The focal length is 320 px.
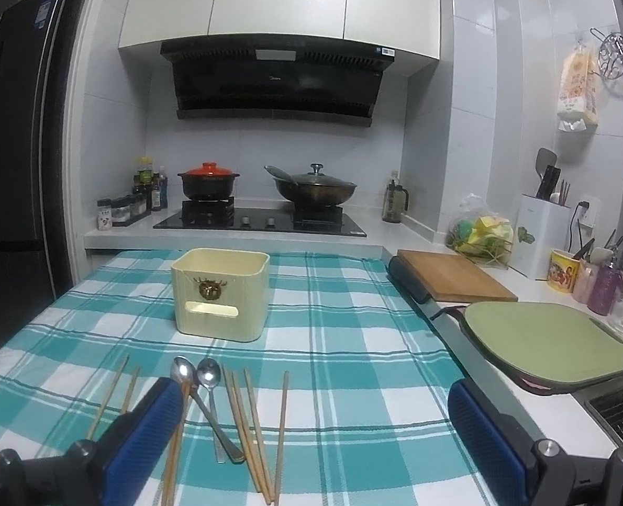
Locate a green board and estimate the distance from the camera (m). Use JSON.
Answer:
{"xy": [550, 340], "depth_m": 0.439}

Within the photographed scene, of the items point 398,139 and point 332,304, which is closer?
point 332,304

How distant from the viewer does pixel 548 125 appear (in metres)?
0.832

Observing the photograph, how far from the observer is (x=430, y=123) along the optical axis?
115.4cm

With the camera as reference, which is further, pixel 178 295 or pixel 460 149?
pixel 460 149

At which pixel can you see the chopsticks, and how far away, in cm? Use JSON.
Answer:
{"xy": [256, 435], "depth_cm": 33.2}

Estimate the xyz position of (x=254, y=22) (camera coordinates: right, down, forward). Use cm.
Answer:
(-20.6, -85.3, 94.8)

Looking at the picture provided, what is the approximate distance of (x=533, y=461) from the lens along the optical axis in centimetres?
5.7

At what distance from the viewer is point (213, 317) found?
523 mm

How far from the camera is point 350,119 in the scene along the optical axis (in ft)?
4.611

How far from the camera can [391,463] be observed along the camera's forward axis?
0.301 meters

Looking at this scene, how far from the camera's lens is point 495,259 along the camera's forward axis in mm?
931

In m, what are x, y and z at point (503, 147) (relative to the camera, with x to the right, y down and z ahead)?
(0.673, -0.389, 0.950)

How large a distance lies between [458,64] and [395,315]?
92.7 centimetres

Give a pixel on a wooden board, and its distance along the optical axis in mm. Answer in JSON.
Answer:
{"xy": [455, 275], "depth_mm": 713}

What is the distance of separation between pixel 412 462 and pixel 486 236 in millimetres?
781

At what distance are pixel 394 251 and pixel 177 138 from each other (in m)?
1.148

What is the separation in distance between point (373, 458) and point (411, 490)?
0.203 ft

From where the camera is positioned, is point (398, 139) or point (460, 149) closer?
point (460, 149)

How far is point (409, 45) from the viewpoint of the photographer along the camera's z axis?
100.7cm
